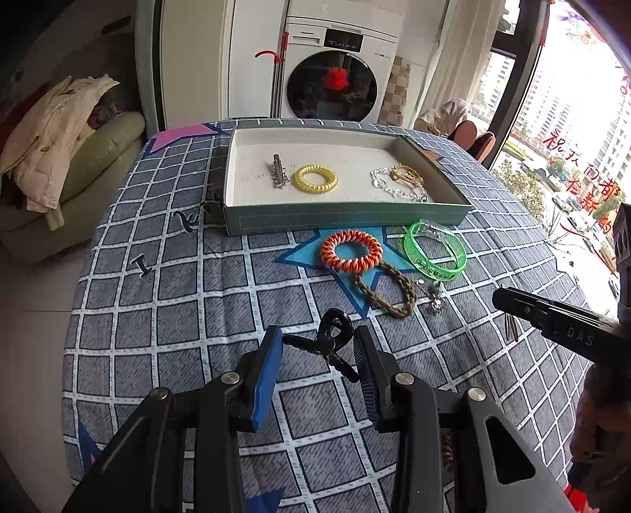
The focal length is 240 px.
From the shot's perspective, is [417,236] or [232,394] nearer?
[232,394]

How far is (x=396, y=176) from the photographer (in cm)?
32.2

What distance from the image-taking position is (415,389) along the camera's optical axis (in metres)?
0.067

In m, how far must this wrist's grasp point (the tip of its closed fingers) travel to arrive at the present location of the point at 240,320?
0.067

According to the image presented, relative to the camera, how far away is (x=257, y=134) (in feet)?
1.065

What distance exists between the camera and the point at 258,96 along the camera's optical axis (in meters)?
1.022

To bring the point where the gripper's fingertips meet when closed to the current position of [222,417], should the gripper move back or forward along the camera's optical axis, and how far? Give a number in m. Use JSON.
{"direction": "back", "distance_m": 0.074}

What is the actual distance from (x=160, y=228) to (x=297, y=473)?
9.80 inches

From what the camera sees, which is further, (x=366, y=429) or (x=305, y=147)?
(x=305, y=147)

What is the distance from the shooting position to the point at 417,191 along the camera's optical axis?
0.314 m

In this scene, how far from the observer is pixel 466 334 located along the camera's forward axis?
18.5cm

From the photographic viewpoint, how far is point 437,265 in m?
0.214

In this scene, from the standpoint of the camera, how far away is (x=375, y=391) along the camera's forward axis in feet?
0.233

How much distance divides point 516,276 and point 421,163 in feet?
0.740

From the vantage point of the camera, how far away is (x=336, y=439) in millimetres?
127

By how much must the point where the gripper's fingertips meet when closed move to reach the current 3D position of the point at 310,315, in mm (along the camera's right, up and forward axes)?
(-6, 1, 49)

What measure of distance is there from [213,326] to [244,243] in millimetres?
84

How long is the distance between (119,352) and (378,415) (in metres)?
0.188

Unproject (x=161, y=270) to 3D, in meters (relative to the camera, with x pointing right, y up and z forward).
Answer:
(-0.139, 0.000, 0.184)

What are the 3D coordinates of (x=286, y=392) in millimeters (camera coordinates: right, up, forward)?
(-20, -79, 142)

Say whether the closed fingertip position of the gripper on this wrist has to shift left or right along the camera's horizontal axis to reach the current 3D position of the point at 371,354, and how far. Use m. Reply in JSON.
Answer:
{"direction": "right", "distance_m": 0.021}

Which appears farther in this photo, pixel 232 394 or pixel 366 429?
pixel 366 429

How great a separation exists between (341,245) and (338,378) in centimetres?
12.2

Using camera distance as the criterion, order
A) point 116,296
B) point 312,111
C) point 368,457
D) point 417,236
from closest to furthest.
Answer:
point 368,457 < point 116,296 < point 417,236 < point 312,111

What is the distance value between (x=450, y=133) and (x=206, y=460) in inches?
48.95

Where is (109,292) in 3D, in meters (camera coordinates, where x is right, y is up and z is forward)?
(-0.189, -0.020, 0.160)

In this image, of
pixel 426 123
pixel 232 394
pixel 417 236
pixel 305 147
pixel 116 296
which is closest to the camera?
pixel 232 394
